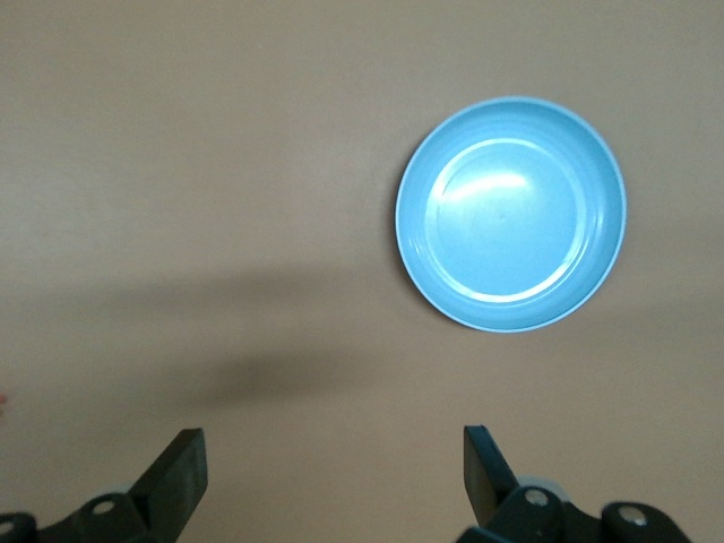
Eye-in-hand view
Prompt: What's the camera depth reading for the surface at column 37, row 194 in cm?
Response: Maybe 38.3cm.

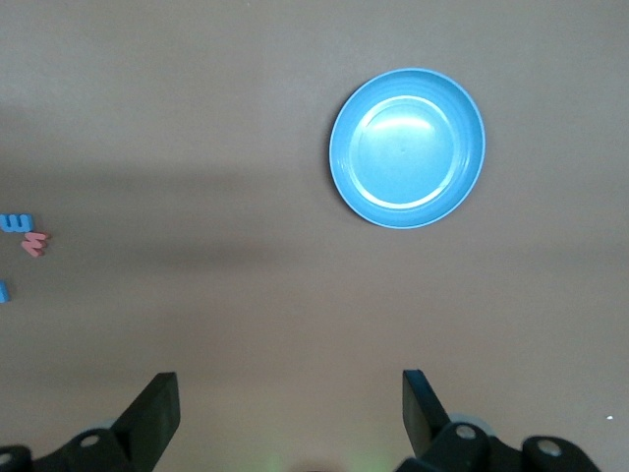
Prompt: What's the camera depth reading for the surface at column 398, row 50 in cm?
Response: Maybe 46.2cm.

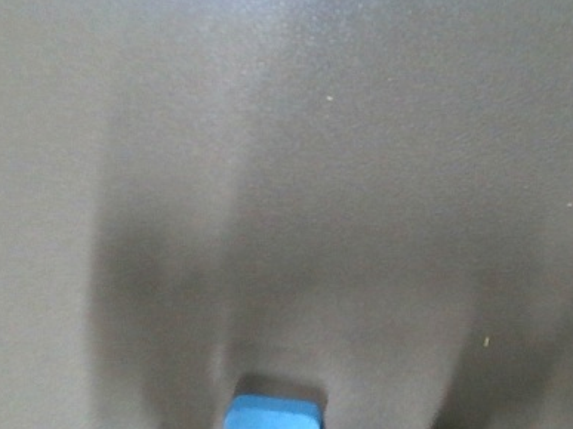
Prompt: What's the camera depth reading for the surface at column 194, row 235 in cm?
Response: Maybe 14.1cm.

